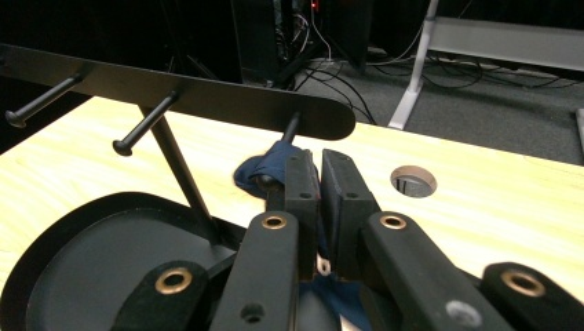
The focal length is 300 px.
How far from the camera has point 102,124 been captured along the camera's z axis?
463 millimetres

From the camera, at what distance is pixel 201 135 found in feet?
1.39

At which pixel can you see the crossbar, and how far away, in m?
(186, 88), 0.145 m

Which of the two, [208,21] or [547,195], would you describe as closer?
[547,195]

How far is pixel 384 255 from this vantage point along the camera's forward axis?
0.06 m

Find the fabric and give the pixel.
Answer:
[258, 171]

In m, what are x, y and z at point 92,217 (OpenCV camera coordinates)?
(-0.212, 0.054, 0.318)

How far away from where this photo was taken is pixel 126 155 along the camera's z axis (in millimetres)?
129

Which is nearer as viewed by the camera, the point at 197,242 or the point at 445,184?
the point at 197,242

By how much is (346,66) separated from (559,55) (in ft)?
3.21

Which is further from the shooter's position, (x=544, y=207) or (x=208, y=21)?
(x=208, y=21)

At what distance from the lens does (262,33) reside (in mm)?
1458

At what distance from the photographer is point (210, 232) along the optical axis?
0.28m

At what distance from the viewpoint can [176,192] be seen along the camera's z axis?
35.3 centimetres

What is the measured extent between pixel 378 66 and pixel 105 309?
5.966ft

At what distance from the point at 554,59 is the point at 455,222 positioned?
4.518 feet

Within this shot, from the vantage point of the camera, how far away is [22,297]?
26.4 centimetres

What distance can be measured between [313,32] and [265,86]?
1.466 feet

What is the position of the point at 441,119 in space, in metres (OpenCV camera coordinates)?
(0.708, -0.221, 1.398)
